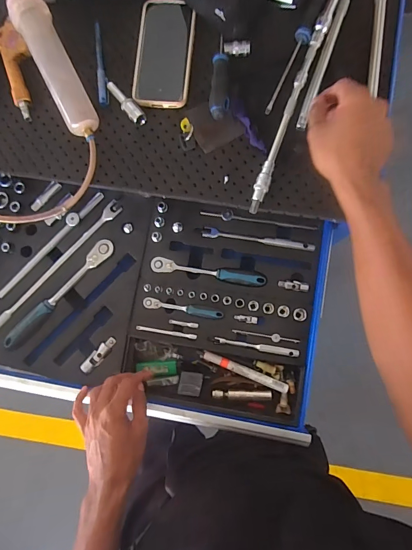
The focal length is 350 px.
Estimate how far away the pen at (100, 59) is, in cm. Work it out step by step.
Edge pixels: (96, 21), (104, 107)
True size parallel to the image plane ≈ 13.3 cm
Size in pixels = √((104 − 96)² + (107 − 21)²) = 86 px
Distance = focal length × true size / size in pixels = 350 × 13.3 / 86 = 54.1 cm
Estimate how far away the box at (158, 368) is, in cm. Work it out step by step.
Edge pixels: (135, 371), (177, 367)
True size parallel to the image plane ≈ 7.0 cm
Size in pixels = √((177 − 135)² + (371 − 367)²) = 42 px
Distance = focal length × true size / size in pixels = 350 × 7.0 / 42 = 58.3 cm
